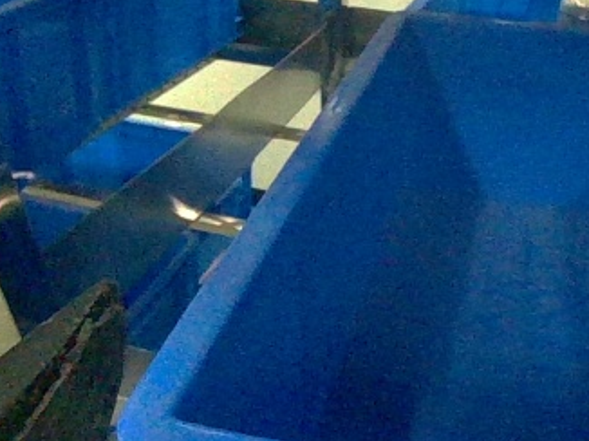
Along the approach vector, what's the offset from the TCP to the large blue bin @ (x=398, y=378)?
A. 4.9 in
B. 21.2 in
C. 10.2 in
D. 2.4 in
C. 10.2 in
